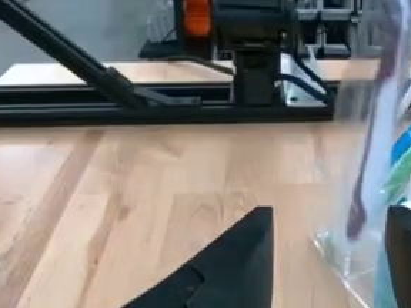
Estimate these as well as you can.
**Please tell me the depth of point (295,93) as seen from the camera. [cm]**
54.0

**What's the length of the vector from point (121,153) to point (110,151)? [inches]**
0.5

